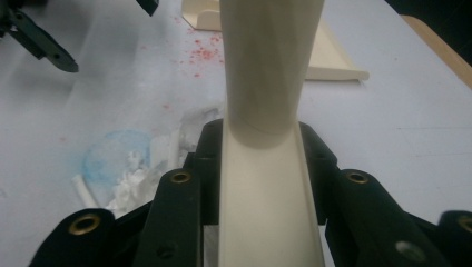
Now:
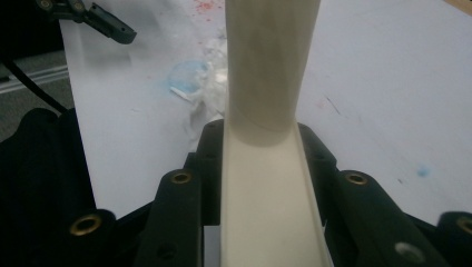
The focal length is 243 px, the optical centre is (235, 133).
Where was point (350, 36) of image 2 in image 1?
[378, 160]
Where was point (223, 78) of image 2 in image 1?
[148, 190]
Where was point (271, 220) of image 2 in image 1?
moved
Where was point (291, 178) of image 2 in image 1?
moved
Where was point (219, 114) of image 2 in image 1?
hidden
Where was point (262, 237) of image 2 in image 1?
moved
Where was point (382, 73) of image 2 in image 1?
hidden
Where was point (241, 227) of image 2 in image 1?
moved
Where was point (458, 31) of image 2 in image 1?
out of view
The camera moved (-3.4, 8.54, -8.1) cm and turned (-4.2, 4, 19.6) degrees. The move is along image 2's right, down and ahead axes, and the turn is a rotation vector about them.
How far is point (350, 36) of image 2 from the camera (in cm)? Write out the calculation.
Match in image 1: (378, 160)
Lens distortion: small
With the camera's turn undone = (378, 160) rotated by (4.2, -4, -19.6) degrees = (354, 97)
Parallax in y = 97 − 36 = 61 px
Pixels from centre = 97 − 133 = -36 px
Depth = (focal length × move down − pixels from centre × move ahead) ÷ parallax = (243 × 8.54 − (-36) × (-8.1)) ÷ 61 = (2075.22 − 291.6) ÷ 61 = 1783.62 ÷ 61 = 29.2 cm
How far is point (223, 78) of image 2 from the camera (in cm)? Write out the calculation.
Match in image 1: (148, 190)
Lens distortion: small
With the camera's turn undone = (148, 190) rotated by (4.2, -4, -19.6) degrees = (152, 202)
Parallax in y = 202 − 78 = 124 px
Pixels from centre = 202 − 133 = 69 px
Depth = (focal length × move down − pixels from centre × move ahead) ÷ parallax = (243 × 8.54 − 69 × (-8.1)) ÷ 124 = (2075.22 − (-558.9)) ÷ 124 = 2634.12 ÷ 124 = 21.2 cm
